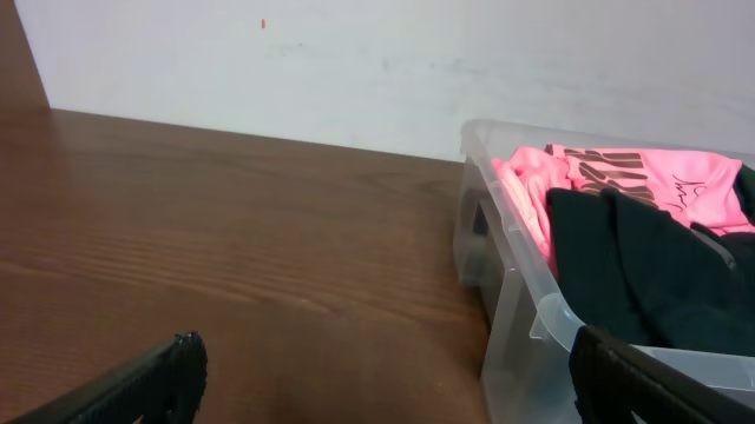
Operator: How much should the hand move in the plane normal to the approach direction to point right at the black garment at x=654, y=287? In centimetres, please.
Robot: right: 15.5 / down: 5.9
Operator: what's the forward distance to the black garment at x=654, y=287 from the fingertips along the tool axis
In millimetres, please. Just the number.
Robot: 102
